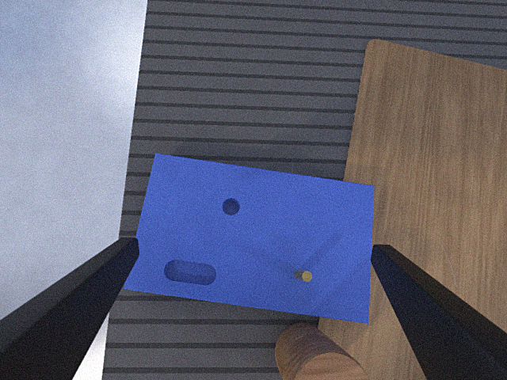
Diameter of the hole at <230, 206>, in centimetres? 1.1 centimetres
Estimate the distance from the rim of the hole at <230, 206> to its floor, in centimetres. 0.7 centimetres
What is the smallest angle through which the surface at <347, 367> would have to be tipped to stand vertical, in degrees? 90 deg
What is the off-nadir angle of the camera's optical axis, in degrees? 14 deg
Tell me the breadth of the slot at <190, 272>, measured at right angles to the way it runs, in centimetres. 1.2 centimetres
